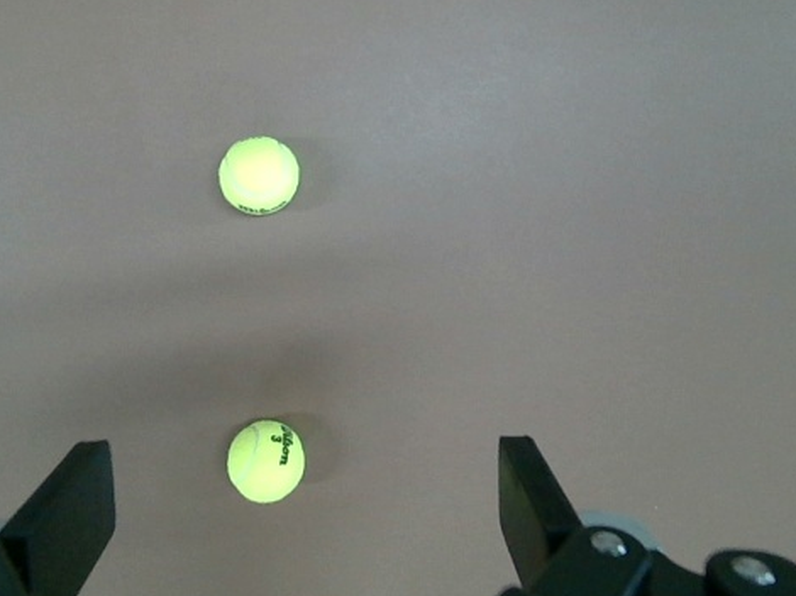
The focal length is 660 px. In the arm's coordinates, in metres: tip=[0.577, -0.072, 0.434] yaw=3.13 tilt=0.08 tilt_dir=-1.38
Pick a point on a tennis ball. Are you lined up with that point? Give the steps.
Tennis ball: pixel (265, 452)
Going straight down, the gripper lands at: (341, 257)
Error right in the image ≈ -0.066 m
Error up in the image ≈ -0.160 m
Image right, in the arm's axes = (cos(yaw), sin(yaw)) = (cos(3.13), sin(3.13)) = (-1.000, 0.012)
Image up, in the arm's axes = (-sin(yaw), cos(yaw)) = (-0.012, -1.000)
Move = error right · image right + error up · image up = -0.066 · (-1.000, 0.012) + (-0.160) · (-0.012, -1.000) = (0.068, 0.159) m
Goal = tip + move = (0.577, -0.072) + (0.068, 0.159) = (0.645, 0.087) m
Length of the move = √(0.068² + 0.159²) = 0.173 m
Lined up (within 0.02 m)? 0.173 ≥ 0.02, so no
